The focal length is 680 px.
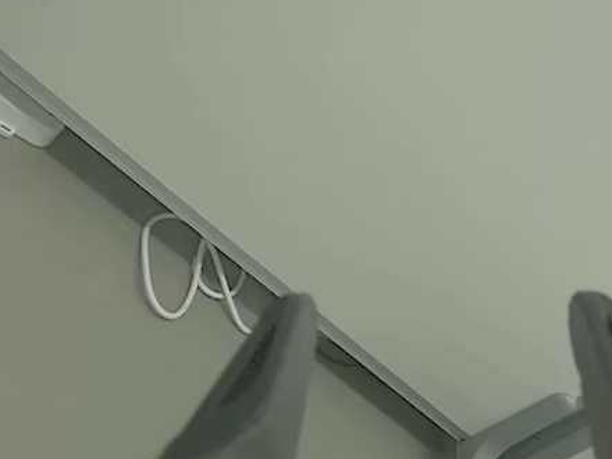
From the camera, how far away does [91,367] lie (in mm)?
705

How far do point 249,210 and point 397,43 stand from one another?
258 mm

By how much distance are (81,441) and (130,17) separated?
0.394 m

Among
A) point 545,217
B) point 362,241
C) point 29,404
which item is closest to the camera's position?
point 29,404

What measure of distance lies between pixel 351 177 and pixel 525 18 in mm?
246

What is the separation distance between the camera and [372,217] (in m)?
0.767

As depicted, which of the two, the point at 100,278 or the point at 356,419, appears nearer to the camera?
the point at 100,278

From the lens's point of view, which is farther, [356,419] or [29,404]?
[356,419]

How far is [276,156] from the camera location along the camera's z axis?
0.749 m

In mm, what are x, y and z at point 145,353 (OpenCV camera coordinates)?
(-162, 131, 756)

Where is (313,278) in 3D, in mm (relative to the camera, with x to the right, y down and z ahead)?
(11, 60, 830)

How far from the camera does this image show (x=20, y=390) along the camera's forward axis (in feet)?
2.118

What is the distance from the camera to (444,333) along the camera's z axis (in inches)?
33.21

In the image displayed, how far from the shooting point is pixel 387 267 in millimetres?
801

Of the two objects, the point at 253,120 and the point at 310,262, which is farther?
the point at 310,262

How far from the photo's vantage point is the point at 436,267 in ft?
2.584

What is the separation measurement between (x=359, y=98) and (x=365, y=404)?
464 millimetres

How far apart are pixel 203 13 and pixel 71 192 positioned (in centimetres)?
26.6

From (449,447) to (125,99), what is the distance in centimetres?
68.4

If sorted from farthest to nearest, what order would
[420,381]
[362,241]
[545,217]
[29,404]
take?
[420,381]
[362,241]
[545,217]
[29,404]

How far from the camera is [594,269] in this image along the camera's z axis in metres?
0.745

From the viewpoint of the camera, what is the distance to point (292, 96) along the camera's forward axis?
2.316 feet

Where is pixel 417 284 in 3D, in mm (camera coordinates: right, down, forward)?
(134, 66, 807)
